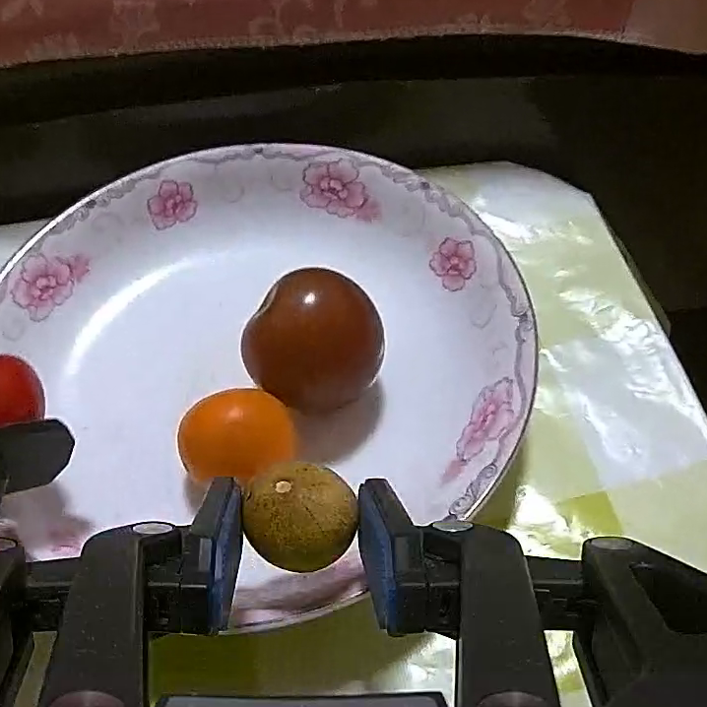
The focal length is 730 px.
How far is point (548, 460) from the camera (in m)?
0.21
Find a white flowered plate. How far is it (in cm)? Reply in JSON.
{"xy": [145, 305], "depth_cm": 26.2}
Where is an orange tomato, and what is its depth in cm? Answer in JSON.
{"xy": [235, 435], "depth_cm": 19.8}
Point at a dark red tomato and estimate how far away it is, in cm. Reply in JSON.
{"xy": [314, 352], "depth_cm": 20.6}
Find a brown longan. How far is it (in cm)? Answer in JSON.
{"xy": [299, 517], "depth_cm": 13.5}
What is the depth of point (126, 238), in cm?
27.1
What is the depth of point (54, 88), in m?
0.28
